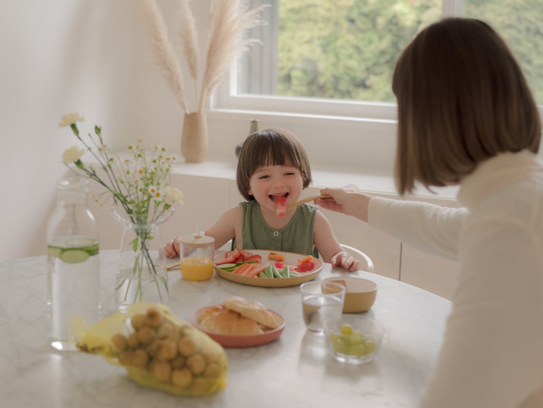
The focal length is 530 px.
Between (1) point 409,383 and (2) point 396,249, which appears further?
(2) point 396,249

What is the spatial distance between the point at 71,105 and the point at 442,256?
208 centimetres

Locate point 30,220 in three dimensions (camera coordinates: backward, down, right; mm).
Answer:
(-2509, 78, -1131)

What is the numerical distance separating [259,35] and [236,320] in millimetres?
2351

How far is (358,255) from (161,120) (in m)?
1.85

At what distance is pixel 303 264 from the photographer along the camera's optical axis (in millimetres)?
1430

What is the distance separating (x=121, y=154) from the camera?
2.95 meters

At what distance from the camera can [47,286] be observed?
990 millimetres

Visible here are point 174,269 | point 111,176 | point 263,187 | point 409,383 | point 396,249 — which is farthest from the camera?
point 111,176

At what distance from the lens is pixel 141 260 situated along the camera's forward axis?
3.61ft

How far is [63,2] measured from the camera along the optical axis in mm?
2527

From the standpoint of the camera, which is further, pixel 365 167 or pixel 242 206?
pixel 365 167

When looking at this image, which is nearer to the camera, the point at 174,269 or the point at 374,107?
the point at 174,269

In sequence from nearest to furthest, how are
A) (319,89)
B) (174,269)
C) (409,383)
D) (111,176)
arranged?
(409,383), (174,269), (111,176), (319,89)

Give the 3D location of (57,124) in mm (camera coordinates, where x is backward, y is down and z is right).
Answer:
(-2654, -396, -1061)

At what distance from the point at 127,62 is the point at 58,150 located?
0.73 metres

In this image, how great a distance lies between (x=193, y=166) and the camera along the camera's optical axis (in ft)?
8.77

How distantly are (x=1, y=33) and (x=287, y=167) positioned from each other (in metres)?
1.37

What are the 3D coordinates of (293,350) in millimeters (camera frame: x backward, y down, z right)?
(-991, 273, 42)

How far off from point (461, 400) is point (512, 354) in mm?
99

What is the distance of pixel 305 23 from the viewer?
3.01 meters

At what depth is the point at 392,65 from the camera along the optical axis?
9.79ft

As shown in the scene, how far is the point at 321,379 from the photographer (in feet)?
2.91
